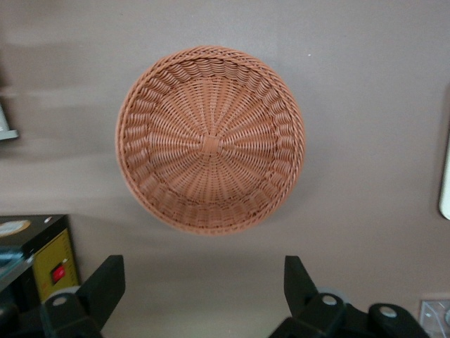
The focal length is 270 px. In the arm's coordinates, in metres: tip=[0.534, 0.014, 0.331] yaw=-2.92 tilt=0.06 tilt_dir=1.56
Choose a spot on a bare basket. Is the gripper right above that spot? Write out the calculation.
Bare basket: pixel (209, 139)
Going straight down, the gripper lands at: (221, 161)
Offset right in the image ≈ -0.019 m
Offset up in the image ≈ 0.039 m
Image right, in the arm's axes = (cos(yaw), sin(yaw)) = (cos(-2.92), sin(-2.92)) = (-0.976, -0.220)
Image up, in the arm's axes = (-sin(yaw), cos(yaw)) = (0.220, -0.976)
Move = offset right × image right + offset up × image up = -0.019 × (-0.976, -0.220) + 0.039 × (0.220, -0.976) = (0.027, -0.034) m
Goal = tip + move = (0.534, 0.014) + (0.027, -0.034) = (0.561, -0.020) m
Distance to move = √(0.027² + (-0.034)²) = 0.043 m
Lined up (within 0.02 m)? 0.043 ≥ 0.02, so no
